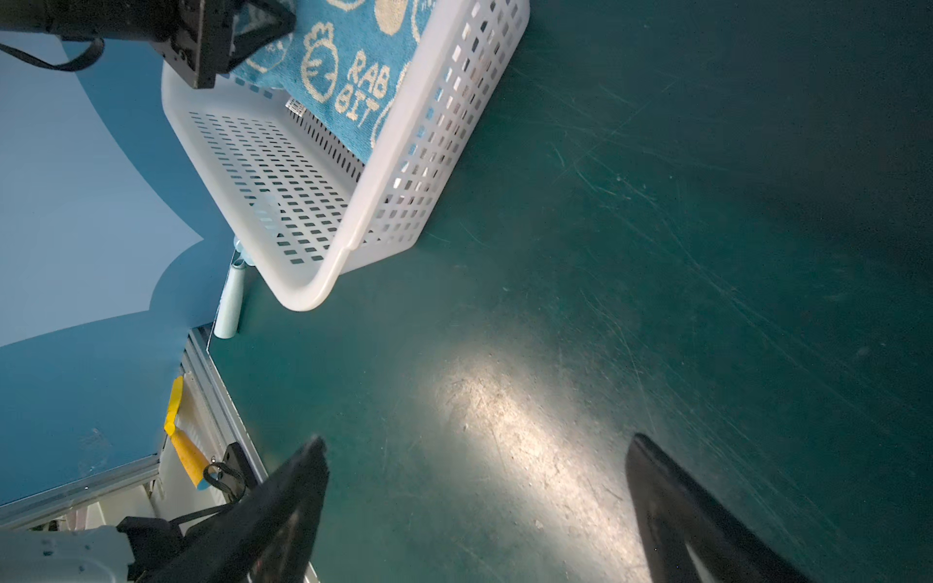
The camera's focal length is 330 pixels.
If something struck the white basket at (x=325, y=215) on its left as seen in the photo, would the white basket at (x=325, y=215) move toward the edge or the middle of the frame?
the middle
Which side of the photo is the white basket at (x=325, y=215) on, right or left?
left
